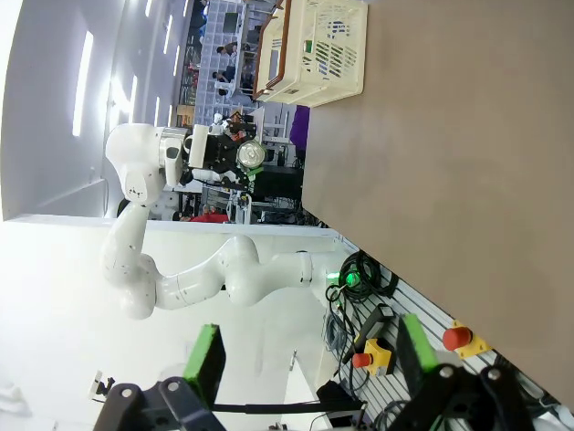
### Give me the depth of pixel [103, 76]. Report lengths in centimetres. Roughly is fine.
306 cm

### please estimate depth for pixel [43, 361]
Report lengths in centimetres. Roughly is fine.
163 cm

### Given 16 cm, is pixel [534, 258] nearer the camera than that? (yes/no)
no

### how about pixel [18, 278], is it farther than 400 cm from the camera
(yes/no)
no

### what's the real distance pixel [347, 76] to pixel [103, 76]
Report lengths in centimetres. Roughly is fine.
343 cm

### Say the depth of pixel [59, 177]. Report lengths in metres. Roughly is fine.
2.33 m

